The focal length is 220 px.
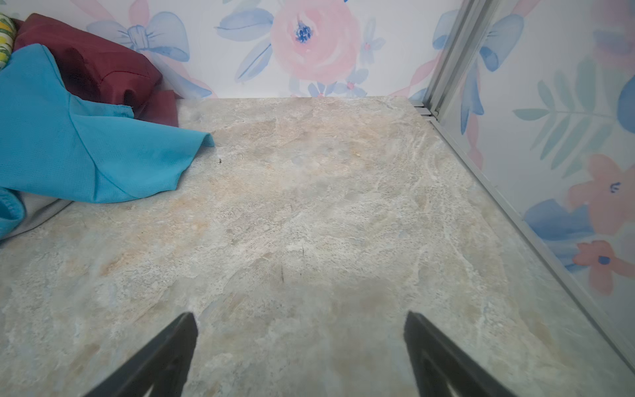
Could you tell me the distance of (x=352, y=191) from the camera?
251mm

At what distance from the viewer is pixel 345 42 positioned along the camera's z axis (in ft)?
1.197

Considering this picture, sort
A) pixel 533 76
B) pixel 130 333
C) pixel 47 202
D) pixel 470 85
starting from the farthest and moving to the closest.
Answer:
pixel 470 85
pixel 533 76
pixel 47 202
pixel 130 333

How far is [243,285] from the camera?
18.2cm

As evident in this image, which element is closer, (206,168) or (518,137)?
(206,168)

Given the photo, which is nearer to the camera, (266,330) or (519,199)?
(266,330)

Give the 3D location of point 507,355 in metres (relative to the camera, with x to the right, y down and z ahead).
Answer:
(0.146, 0.103, 0.156)

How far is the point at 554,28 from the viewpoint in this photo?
9.96 inches

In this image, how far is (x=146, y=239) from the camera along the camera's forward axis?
20.6cm

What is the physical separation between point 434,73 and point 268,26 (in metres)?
0.302

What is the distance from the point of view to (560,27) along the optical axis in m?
0.248

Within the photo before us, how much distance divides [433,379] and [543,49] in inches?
14.93

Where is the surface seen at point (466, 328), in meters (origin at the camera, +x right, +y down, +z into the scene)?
(0.124, 0.091, 0.166)

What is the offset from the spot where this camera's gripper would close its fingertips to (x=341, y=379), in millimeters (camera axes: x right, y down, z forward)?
(27, 60, 50)

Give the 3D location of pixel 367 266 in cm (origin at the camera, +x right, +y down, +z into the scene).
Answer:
(5.8, 5.6, 19.5)

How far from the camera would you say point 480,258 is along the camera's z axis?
0.666 ft

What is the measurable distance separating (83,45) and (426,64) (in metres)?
0.515

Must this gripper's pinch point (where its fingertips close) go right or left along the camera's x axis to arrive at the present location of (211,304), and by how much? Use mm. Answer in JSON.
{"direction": "left", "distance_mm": 68}

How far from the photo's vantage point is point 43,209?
0.213 m

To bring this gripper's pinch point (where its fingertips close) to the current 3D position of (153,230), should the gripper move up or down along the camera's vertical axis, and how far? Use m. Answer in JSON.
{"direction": "up", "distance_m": 0.022}

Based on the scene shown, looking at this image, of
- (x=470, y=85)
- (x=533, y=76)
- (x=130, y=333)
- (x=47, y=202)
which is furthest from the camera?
(x=470, y=85)

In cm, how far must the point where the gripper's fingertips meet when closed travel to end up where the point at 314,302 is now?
8.5

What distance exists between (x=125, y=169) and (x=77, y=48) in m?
0.174

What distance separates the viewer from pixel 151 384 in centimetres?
6.5

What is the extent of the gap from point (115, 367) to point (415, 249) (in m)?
0.244

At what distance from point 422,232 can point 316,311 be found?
0.422 ft
